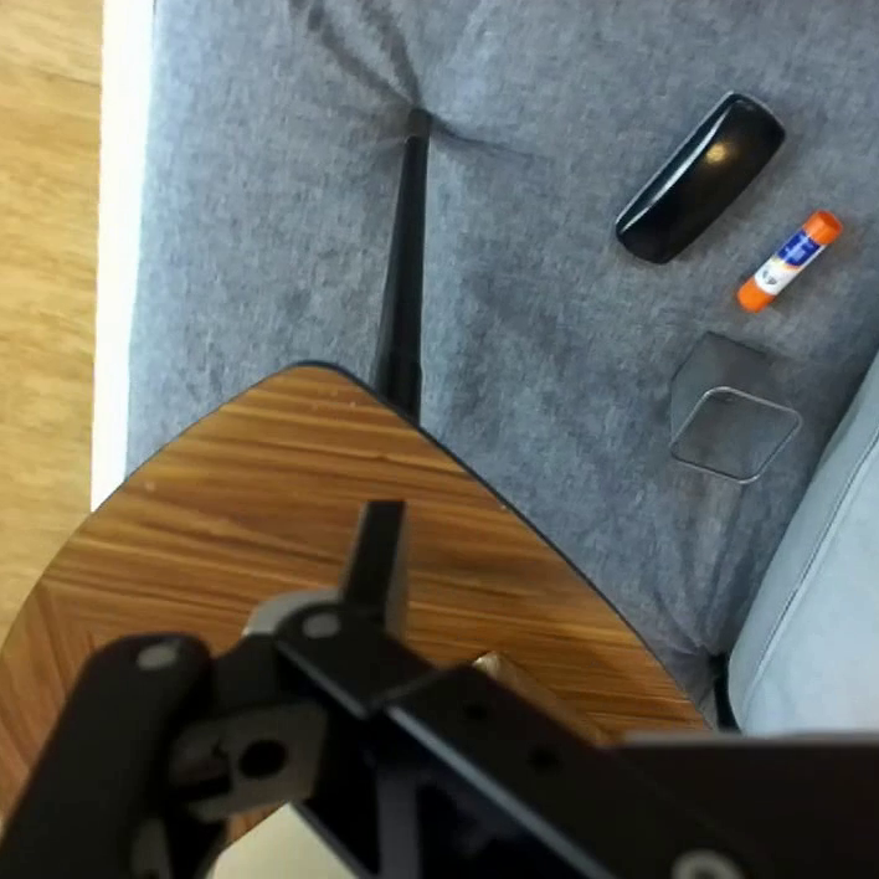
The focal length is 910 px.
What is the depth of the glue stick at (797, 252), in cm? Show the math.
True size ≈ 10.6 cm
Endpoints: (743, 307), (834, 216)
Size in pixels = √((834 − 743)² + (307 − 216)²) = 129 px
Depth = focal length × true size / size in pixels = 910 × 10.6 / 129 = 74.8 cm
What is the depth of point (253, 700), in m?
0.110
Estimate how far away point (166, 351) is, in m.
0.869
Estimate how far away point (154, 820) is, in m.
0.085
